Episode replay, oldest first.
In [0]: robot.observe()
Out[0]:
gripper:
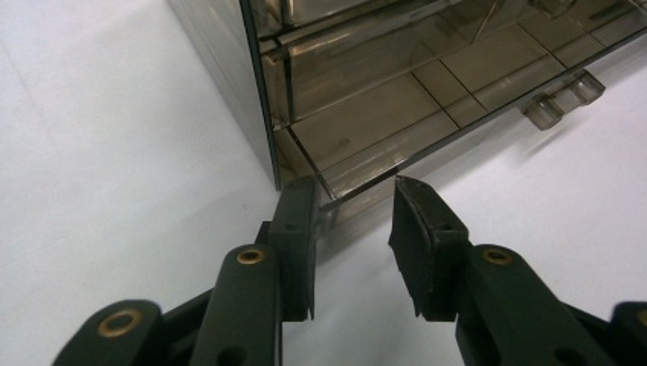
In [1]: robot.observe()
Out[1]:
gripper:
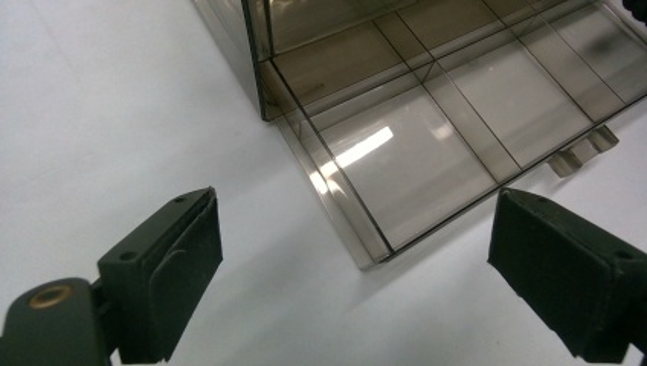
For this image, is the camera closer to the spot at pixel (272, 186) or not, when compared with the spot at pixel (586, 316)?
no

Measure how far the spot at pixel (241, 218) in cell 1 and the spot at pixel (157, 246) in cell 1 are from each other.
Between the spot at pixel (241, 218) in cell 1 and the spot at pixel (157, 246) in cell 1, the distance is 8.0 centimeters.

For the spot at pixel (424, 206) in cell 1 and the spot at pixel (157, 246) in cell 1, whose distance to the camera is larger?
Of the pair the spot at pixel (424, 206) in cell 1 and the spot at pixel (157, 246) in cell 1, the one farther out is the spot at pixel (424, 206) in cell 1.

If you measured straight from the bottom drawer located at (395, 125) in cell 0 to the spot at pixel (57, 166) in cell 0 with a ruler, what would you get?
The straight-line distance between the bottom drawer located at (395, 125) in cell 0 and the spot at pixel (57, 166) in cell 0 is 13.6 centimeters.

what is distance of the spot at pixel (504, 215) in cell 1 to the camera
The camera depth at the spot at pixel (504, 215) in cell 1 is 8.6 centimeters.

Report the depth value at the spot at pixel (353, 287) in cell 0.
The distance between the lens and the spot at pixel (353, 287) in cell 0 is 12.0 centimeters.

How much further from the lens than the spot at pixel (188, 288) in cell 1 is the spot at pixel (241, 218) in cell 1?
The difference in camera distance, the spot at pixel (241, 218) in cell 1 minus the spot at pixel (188, 288) in cell 1, is 7.0 centimeters.

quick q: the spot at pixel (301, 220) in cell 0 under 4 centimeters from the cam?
no

